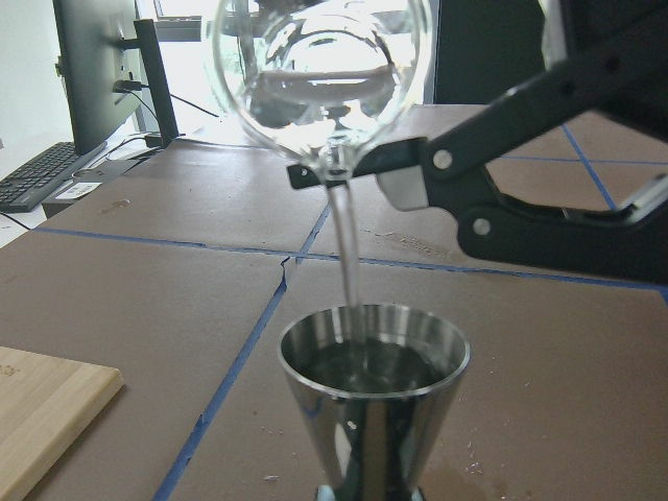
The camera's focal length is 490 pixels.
What is the distance between the camera and the spot at (534, 385)?
A. 18.5 centimetres B. 8.6 centimetres C. 40.0 centimetres
C.
Need the camera-distance difference: the spot at (31, 223) minus the spot at (456, 180).
A. 80.3 centimetres B. 303.2 centimetres C. 41.4 centimetres D. 156.1 centimetres
A.
please estimate depth for the spot at (126, 338)
A. 102.0 centimetres B. 10.0 centimetres C. 47.1 centimetres D. 21.7 centimetres
C.
Distance of the spot at (279, 189) from the lens?
A. 78.8 centimetres B. 159.7 centimetres
A.
checking depth order, the spot at (86, 390) or the spot at (409, 22) nearer the camera?
A. the spot at (86, 390) B. the spot at (409, 22)
B.
From the spot at (126, 338), how far is the spot at (534, 385)?
A. 65.7 centimetres B. 37.4 centimetres
B.
How far are the spot at (409, 22) and the spot at (279, 189) from each other?
A. 68.4 centimetres B. 41.9 centimetres
A.
